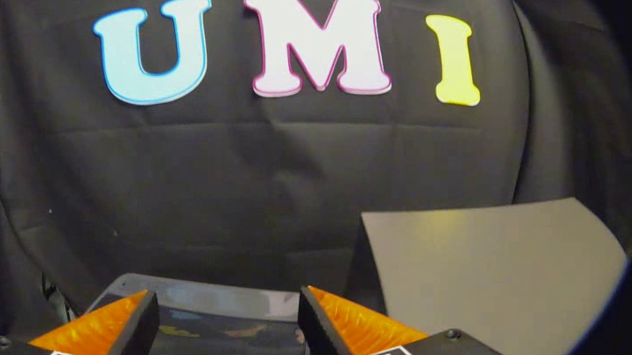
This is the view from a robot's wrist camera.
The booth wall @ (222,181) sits 27.1 inches from the camera.
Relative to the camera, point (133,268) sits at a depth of 28.6 inches.
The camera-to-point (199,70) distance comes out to 23.4 inches.
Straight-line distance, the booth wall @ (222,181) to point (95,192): 14.8 inches.
